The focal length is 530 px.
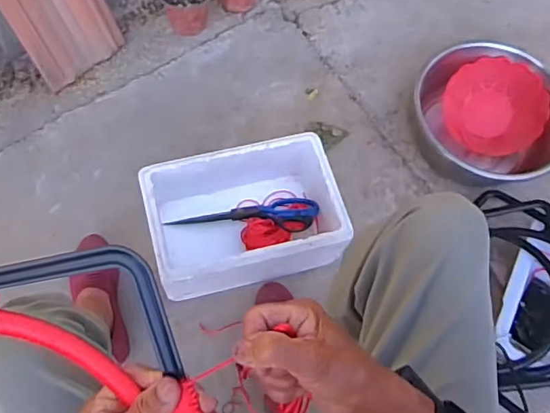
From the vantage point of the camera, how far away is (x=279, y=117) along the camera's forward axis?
1183 millimetres

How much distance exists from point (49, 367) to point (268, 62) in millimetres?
901

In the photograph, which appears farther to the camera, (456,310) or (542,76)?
(542,76)

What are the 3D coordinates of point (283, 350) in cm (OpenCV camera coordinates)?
(0.6, 10.1, 37.3)

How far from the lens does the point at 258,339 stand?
0.378 m

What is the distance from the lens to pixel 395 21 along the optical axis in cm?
132.6

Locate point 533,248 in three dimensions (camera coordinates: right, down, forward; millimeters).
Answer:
(474, 77, 1007)

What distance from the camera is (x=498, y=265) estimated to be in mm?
1075

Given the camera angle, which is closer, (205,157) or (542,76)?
(205,157)

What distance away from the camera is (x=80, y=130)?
1138mm

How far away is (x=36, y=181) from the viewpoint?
1095 mm

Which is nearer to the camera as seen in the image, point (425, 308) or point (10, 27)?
point (425, 308)

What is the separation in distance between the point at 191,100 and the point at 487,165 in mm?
669

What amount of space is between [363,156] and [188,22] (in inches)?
20.21

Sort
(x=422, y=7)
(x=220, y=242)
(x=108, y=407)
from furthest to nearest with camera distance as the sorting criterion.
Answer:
(x=422, y=7)
(x=220, y=242)
(x=108, y=407)

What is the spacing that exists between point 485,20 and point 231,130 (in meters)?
0.693

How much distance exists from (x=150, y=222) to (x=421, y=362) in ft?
1.723

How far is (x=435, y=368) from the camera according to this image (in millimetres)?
556

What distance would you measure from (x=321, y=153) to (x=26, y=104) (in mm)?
686

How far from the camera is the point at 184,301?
3.206 ft

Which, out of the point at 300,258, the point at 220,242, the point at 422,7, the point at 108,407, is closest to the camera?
the point at 108,407

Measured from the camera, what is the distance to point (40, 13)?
1.105 meters

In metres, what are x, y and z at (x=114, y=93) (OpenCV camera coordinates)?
(-0.354, -0.250, 1.157)
